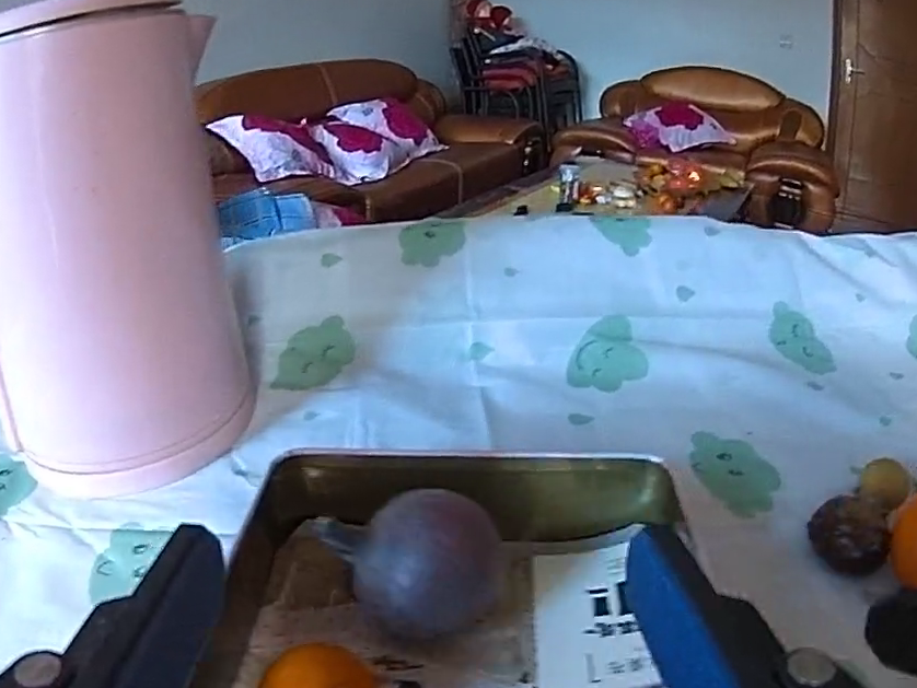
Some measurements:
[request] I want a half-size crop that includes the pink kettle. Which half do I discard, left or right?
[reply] Right
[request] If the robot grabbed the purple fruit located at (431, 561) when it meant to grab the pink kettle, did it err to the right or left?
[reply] Right
